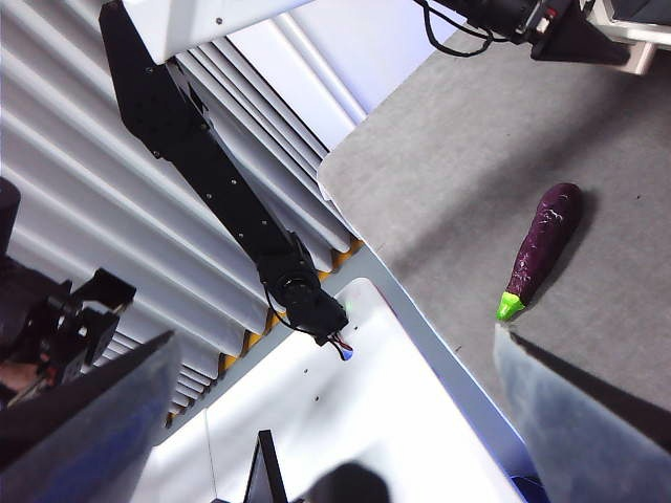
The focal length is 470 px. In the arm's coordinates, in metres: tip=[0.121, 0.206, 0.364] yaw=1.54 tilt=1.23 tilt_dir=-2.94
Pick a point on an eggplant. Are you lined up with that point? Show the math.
Eggplant: pixel (556, 220)
Going straight down, the gripper lands: below the image
Offset right in the image: about 0.076 m
Offset up in the image: about 0.300 m
Image right, in the arm's axes = (cos(yaw), sin(yaw)) = (cos(1.54), sin(1.54)) = (0.031, 1.000)
Image up, in the arm's axes = (-sin(yaw), cos(yaw)) = (-1.000, 0.031)
Move = offset right * image right + offset up * image up = 0.076 * (0.031, 1.000) + 0.300 * (-1.000, 0.031) = (-0.298, 0.085) m
New position = tip + move = (0.121, 0.206) + (-0.298, 0.085) = (-0.177, 0.291) m
Distance to move = sqrt((-0.298)^2 + 0.085^2) = 0.310 m
Lined up (within 0.02 m)? 0.310 >= 0.02, so no
